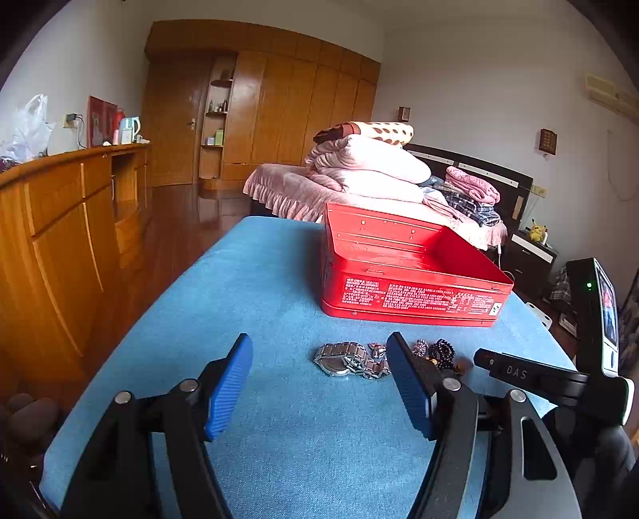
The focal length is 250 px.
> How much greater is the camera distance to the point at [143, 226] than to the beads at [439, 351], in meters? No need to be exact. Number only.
1.4
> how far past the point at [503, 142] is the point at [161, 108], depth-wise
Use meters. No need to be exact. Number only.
0.6
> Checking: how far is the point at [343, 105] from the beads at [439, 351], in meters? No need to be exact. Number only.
4.0
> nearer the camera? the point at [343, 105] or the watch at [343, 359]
watch at [343, 359]
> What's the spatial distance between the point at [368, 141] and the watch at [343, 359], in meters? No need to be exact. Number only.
1.2
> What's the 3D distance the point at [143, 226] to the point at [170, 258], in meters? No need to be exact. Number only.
0.6
